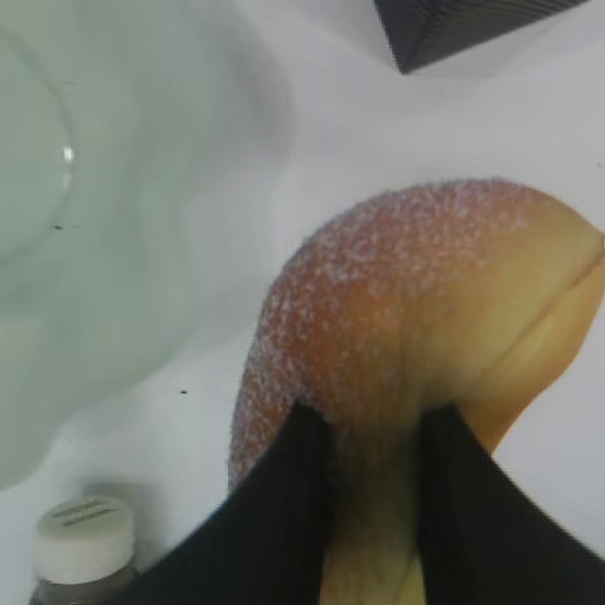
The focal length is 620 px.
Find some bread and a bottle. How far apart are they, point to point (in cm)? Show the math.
Bread: pixel (427, 337), depth ≈ 10.7 cm
Bottle: pixel (86, 536), depth ≈ 21.2 cm
Gap in the image plane ≈ 13.0 cm
Depth gap = 21.2 − 10.7 = 10.5 cm
Total distance = √(gap in the image plane² + depth gap²) = √(13.0² + 10.5²) = 16.7 cm
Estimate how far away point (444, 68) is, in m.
0.226
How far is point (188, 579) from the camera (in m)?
0.065
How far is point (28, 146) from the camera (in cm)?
22.2
